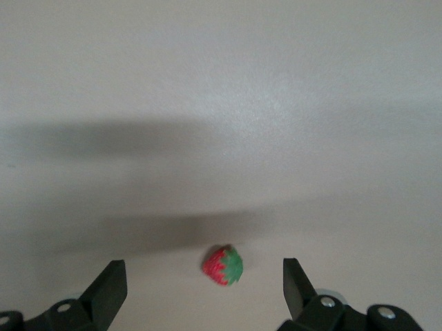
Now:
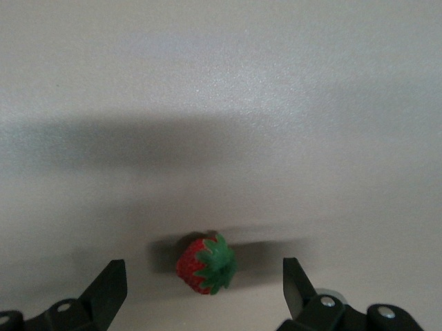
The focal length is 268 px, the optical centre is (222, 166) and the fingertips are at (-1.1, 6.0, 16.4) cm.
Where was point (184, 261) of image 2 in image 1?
[209, 264]
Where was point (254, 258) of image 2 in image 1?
[259, 257]
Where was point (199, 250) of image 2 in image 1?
[221, 257]
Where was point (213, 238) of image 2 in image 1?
[229, 250]
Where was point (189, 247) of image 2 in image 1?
[213, 256]
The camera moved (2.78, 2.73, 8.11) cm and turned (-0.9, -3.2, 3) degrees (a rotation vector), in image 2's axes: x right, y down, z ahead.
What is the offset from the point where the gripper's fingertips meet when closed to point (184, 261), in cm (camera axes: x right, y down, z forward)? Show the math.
In image 1: (209, 264)
Lens distortion: small
Without the rotation = (209, 264) rotated by (0.9, 3.2, -3) degrees = (229, 259)
Shift in x = 229 − 184 = 45 px
Pixels from centre = 229 − 222 = 7 px
Depth = (focal length × move right − pixels from centre × move ahead) ÷ shift = (268 × 2.78 − 7 × 8.11) ÷ 45 = (745.04 − 56.77) ÷ 45 = 688.27 ÷ 45 = 15.3 cm
Right of the camera = (x − centre x) × depth ÷ focal length = (184 − 222) × 15.3 ÷ 268 = -2.2 cm
Down from the camera = (y − centre y) × depth ÷ focal length = (261 − 166) × 15.3 ÷ 268 = 5.4 cm
Offset = (right, down, depth) − fingertips = (-2.2, 5.4, 15.3) − (-1.1, 6.0, 16.4) = (-1.1, -0.6, -1.1) cm
If I closed now, would that point be between the fingertips? yes
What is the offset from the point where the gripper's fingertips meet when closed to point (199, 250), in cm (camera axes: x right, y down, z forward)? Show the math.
In image 1: (221, 257)
Lens distortion: small
Without the rotation = (221, 257) rotated by (0.9, 3.2, -3) degrees = (241, 252)
Shift in x = 241 − 199 = 42 px
Pixels from centre = 241 − 222 = 19 px
Depth = (focal length × move right − pixels from centre × move ahead) ÷ shift = (268 × 2.78 − 19 × 8.11) ÷ 42 = (745.04 − 154.09) ÷ 42 = 590.95 ÷ 42 = 14.1 cm
Right of the camera = (x − centre x) × depth ÷ focal length = (199 − 222) × 14.1 ÷ 268 = -1.2 cm
Down from the camera = (y − centre y) × depth ÷ focal length = (250 − 166) × 14.1 ÷ 268 = 4.4 cm
Offset = (right, down, depth) − fingertips = (-1.2, 4.4, 14.1) − (-1.1, 6.0, 16.4) = (-0.1, -1.6, -2.3) cm
If I closed now, would that point be between the fingertips? no
